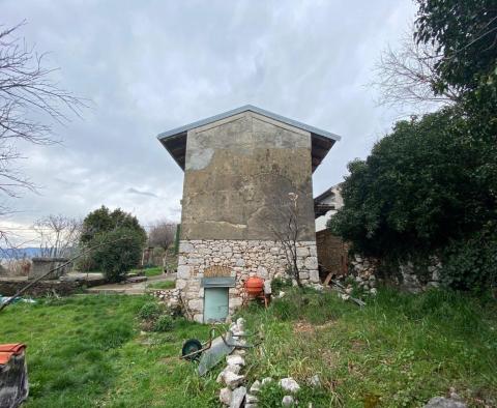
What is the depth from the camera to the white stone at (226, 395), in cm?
383.4
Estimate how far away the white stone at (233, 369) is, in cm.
423.8
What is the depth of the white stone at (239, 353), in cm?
484.8
